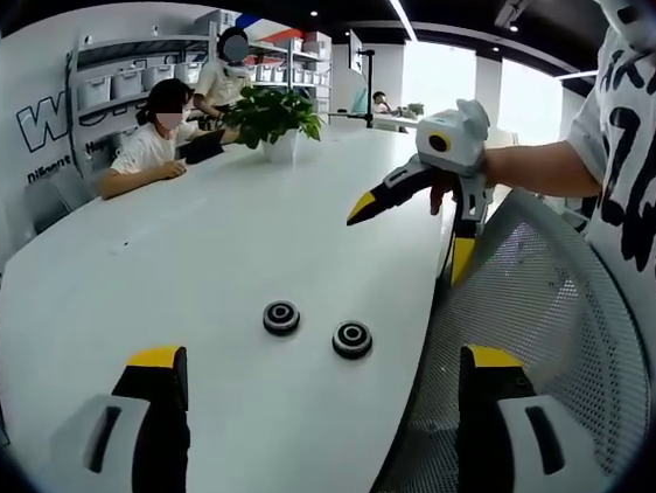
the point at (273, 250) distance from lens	41.7 cm
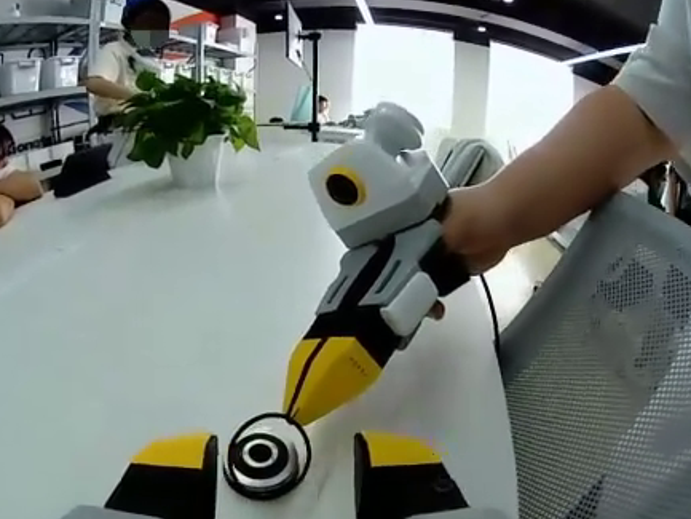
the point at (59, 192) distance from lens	68.8 cm
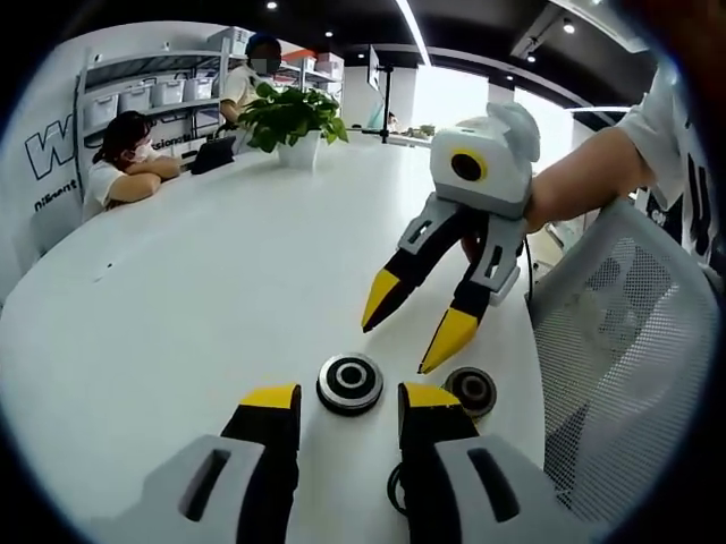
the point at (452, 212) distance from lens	17.9 cm
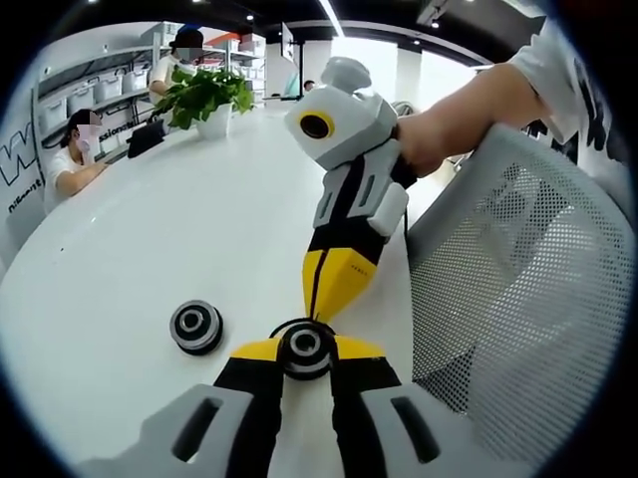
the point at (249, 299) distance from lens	17.0 cm
